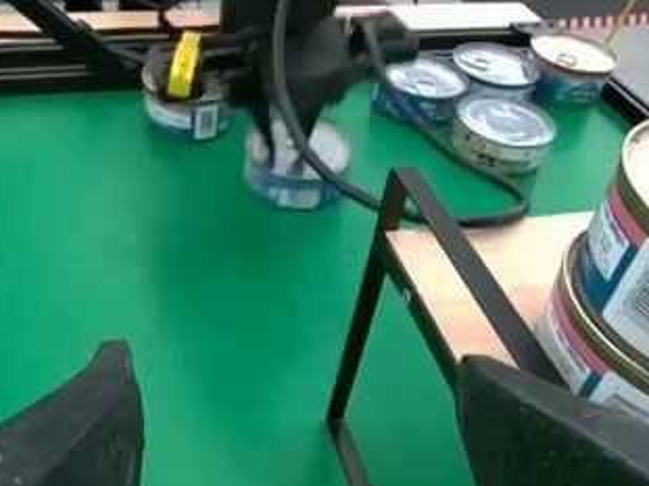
Query: The surface at (337, 328) and the surface at (520, 32): which one is nearer to the camera?
Result: surface at (337, 328)
Query: What depth would a depth sensor at the camera report for the surface at (447, 86), in cm? Digits only.
Result: 64.9
Query: Let me know the depth of the surface at (186, 345). (Unit: cm) Digits only.
Result: 41.5
Query: What's the z-distance of the surface at (23, 176) from the camera, in cm? Digits only.
Result: 51.1
Query: What distance is the surface at (305, 30) from the camera at, in cm? Digits only.
Result: 39.3
Query: Checking: how far is the surface at (9, 382) from my camera right now, in cm? Digits only.
Result: 37.2
